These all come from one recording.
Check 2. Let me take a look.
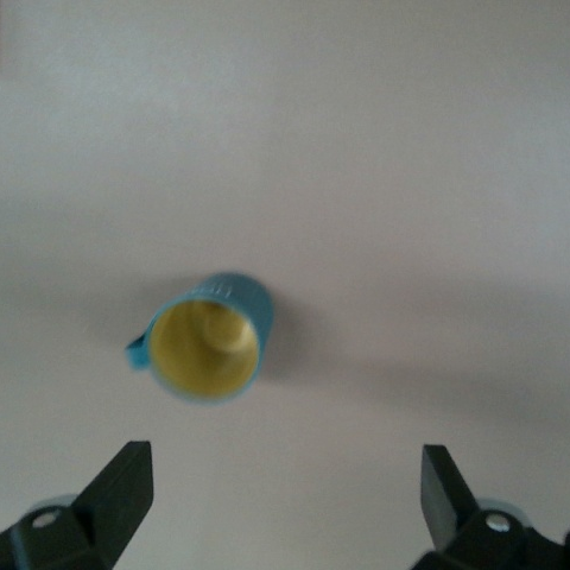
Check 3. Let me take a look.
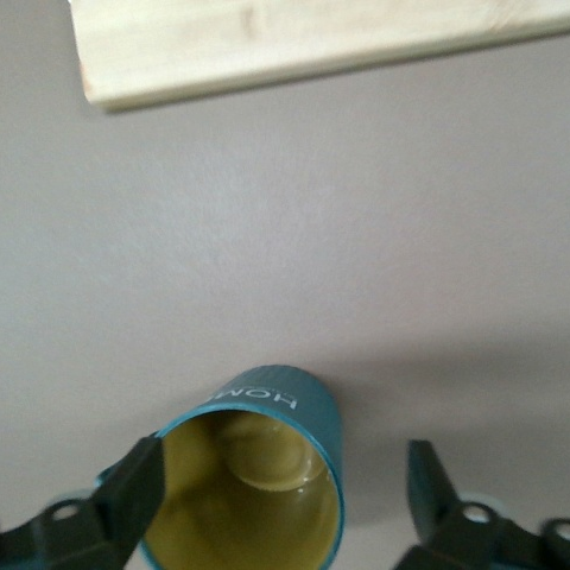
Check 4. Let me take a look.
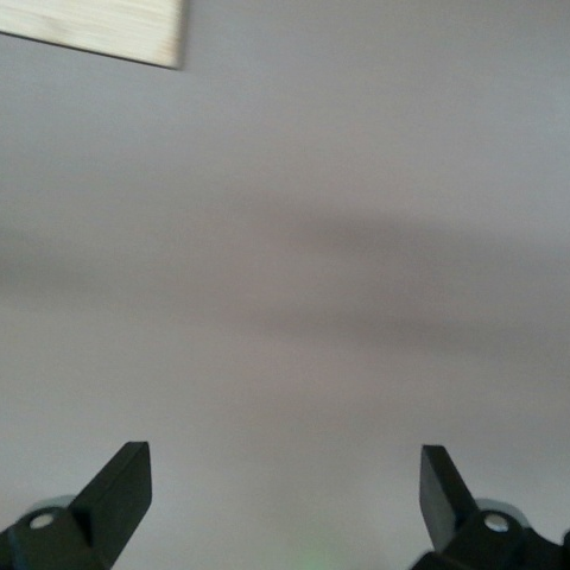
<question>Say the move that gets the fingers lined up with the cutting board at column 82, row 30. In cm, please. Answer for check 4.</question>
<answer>To aim the arm at the cutting board at column 82, row 30, jog it 18.8 centimetres to the left and 24.9 centimetres up.</answer>
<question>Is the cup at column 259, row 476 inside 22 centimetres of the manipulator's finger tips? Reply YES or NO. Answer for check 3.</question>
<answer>YES</answer>
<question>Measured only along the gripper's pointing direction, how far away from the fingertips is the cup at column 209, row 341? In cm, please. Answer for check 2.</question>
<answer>The cup at column 209, row 341 lies ahead of the gripper tips, along the gripper axis, by 25.8 centimetres.</answer>
